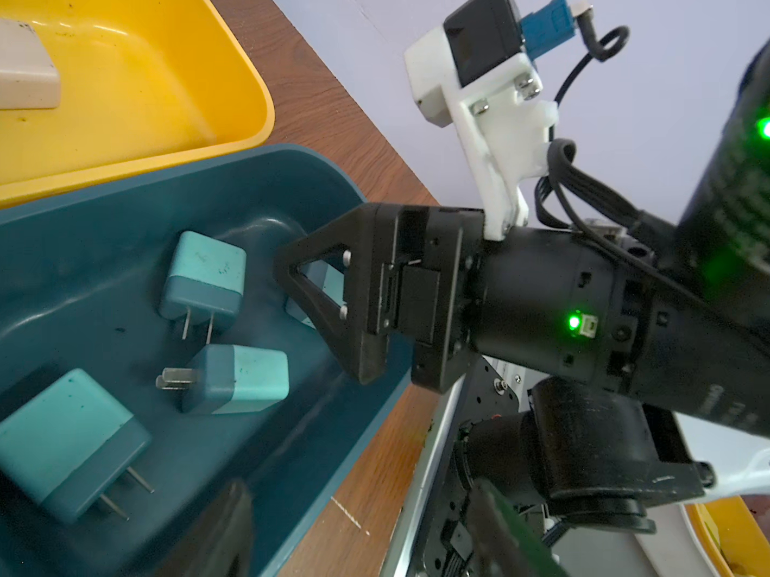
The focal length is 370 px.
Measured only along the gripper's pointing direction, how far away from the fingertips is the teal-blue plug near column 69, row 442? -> approximately 39 millimeters
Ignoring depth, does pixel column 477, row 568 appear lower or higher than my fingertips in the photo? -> lower
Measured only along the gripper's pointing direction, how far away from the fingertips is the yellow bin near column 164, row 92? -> approximately 246 millimeters
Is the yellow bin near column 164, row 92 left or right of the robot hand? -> left
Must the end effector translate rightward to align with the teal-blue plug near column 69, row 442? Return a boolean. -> false
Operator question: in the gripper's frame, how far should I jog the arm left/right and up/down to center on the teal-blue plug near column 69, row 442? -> 112 millimeters left; 30 millimeters down
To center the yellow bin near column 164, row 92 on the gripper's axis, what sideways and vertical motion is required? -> 145 millimeters left; 82 millimeters up
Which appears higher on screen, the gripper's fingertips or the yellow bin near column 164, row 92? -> the yellow bin near column 164, row 92
